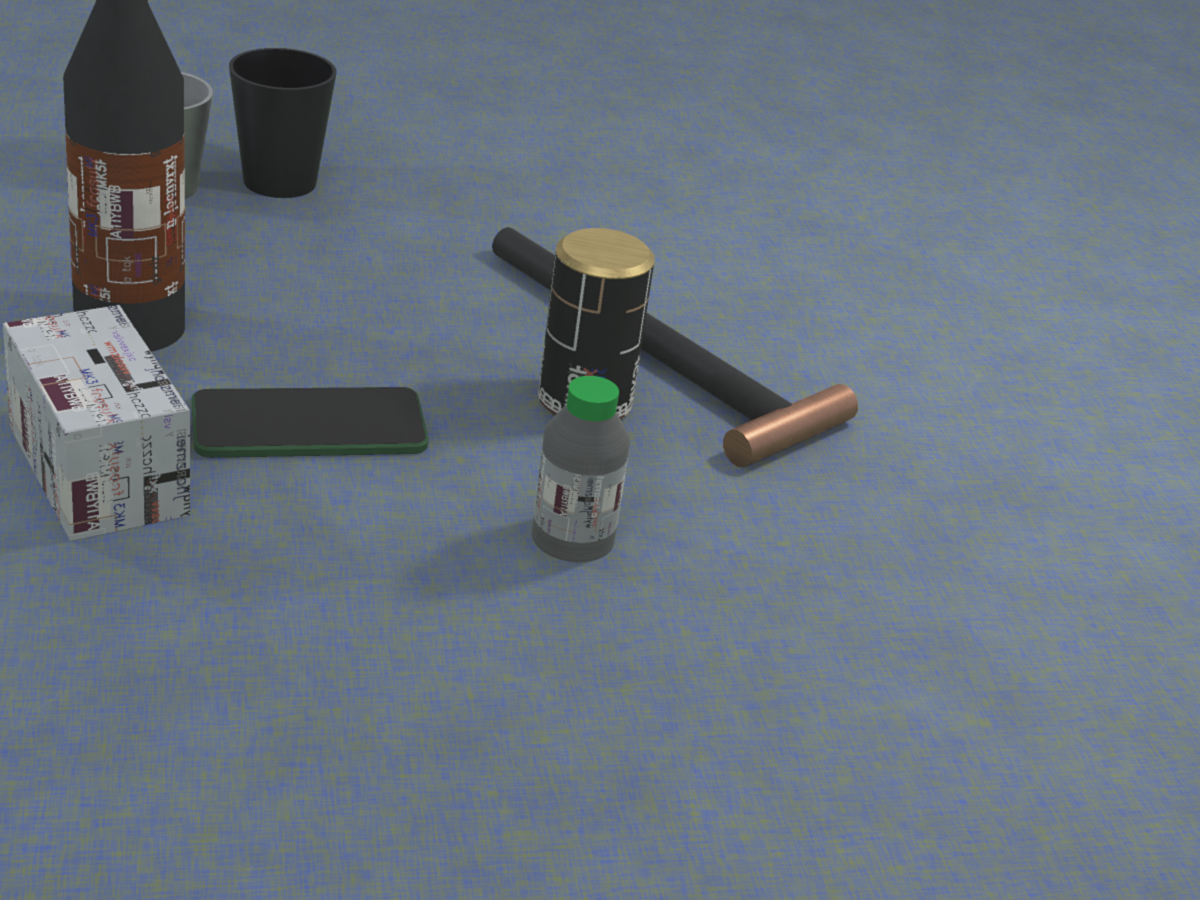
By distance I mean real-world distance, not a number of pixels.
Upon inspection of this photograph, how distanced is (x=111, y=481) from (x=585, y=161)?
0.666m

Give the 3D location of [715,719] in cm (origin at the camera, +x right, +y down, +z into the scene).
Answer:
(6.4, 15.0, 100.8)

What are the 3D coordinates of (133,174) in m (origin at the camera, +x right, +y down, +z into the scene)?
(-0.302, -0.179, 1.176)

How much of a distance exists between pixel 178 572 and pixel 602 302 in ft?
1.066

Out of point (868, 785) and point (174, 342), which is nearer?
point (868, 785)

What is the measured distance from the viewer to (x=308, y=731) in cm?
96.1

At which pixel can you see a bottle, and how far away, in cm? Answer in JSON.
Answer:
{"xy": [581, 474], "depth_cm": 107.7}

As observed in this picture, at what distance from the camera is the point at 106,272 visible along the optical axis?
121.4 cm

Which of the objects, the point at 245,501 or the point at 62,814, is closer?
the point at 62,814

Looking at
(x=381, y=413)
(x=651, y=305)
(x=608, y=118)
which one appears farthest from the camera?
(x=608, y=118)

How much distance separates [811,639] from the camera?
1.078 meters

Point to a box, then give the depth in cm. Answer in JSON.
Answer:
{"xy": [97, 421], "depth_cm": 104.0}

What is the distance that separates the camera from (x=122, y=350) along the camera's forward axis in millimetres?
1106

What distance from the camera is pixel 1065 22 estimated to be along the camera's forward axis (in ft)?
6.822

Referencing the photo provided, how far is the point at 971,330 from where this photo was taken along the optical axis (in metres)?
1.427

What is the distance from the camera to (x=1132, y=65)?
1985mm

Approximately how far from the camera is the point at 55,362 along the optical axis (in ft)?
3.562

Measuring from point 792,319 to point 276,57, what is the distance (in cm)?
47.2

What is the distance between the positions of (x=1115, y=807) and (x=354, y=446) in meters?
0.517
